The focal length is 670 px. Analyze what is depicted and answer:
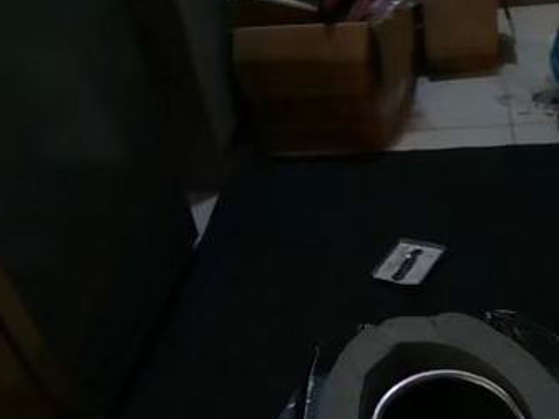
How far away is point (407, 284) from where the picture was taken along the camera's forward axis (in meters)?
1.324

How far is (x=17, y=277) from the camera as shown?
1025 mm

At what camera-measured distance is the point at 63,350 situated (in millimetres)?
1114

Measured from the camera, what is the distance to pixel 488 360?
69 millimetres

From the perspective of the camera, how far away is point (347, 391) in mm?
67

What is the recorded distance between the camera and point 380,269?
138.5 centimetres

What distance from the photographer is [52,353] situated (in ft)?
3.569

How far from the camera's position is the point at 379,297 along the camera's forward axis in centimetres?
133.0
